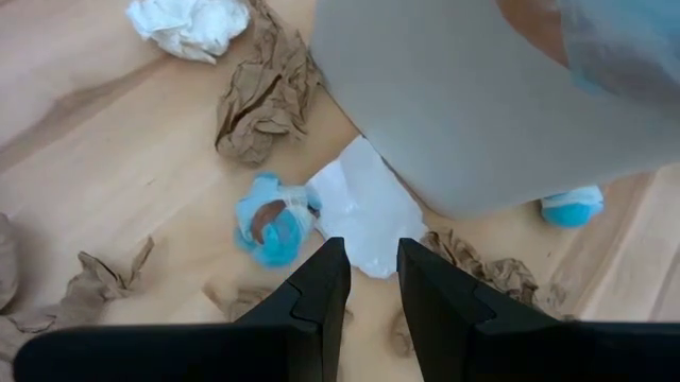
Question: From this vantage point, how far off is the surface at (x=193, y=142), in inches?
Answer: 8.7 inches

Question: In terms of distance from the camera, does the surface at (x=532, y=316) exceed the surface at (x=52, y=264)? Answer yes or no.
Answer: no

Question: Which sits further from the lens, the surface at (x=18, y=86) or the surface at (x=558, y=312)?
Answer: the surface at (x=558, y=312)

Question: Q: distance between the surface at (x=558, y=312) and the surface at (x=52, y=264), in inches?
Answer: 13.1 inches

Question: Need depth of the surface at (x=393, y=328) from the camera. Measure in inches.
Answer: 8.7 inches

Question: How far is the surface at (x=393, y=328) away from the surface at (x=532, y=316), in inches?
Answer: 6.9 inches

